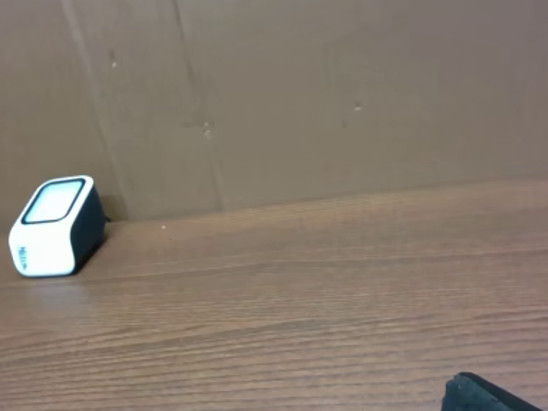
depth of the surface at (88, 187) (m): 0.584
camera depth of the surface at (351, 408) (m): 0.314
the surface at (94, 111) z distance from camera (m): 0.621
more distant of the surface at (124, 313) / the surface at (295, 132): surface at (295, 132)
